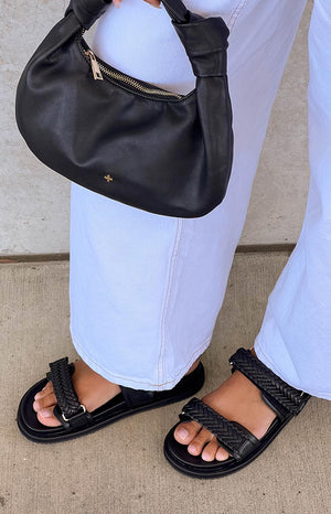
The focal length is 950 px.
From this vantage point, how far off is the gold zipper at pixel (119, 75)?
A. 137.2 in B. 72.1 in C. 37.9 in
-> C
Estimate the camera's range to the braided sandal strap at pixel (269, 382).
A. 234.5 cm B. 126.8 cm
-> B
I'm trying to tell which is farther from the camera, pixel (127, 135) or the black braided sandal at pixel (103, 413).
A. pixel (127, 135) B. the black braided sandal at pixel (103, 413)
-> B
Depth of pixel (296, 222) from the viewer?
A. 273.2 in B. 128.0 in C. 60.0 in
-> C
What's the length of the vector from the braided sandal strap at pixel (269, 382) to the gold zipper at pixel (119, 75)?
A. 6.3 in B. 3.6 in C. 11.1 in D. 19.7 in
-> D
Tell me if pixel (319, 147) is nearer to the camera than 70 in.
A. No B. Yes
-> B
